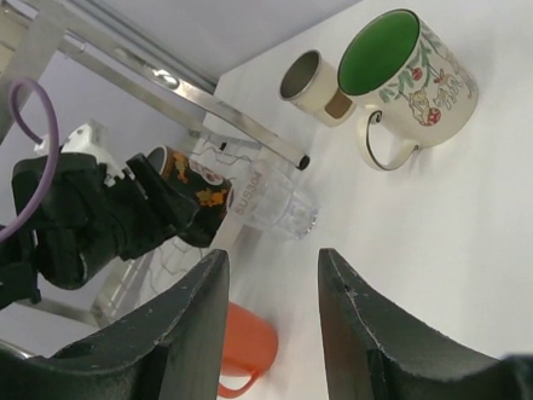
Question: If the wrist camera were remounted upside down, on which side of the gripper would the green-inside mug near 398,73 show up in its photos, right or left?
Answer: Left.

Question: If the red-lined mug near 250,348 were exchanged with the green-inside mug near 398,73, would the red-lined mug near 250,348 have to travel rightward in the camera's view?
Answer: Yes.

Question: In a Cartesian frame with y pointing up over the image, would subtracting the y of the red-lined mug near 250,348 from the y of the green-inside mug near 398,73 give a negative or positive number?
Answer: Positive.

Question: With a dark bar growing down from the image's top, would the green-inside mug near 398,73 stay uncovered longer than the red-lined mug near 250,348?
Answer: No.

